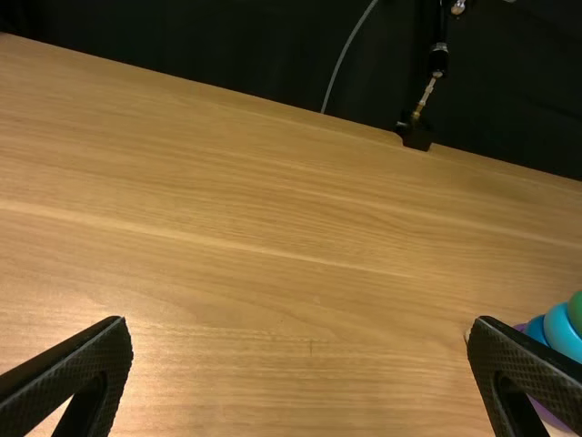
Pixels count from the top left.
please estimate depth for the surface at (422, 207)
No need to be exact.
about 452 mm
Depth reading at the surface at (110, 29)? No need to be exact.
about 585 mm
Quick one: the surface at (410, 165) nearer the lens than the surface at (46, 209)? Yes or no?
no
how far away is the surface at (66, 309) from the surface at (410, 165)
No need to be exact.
about 468 mm
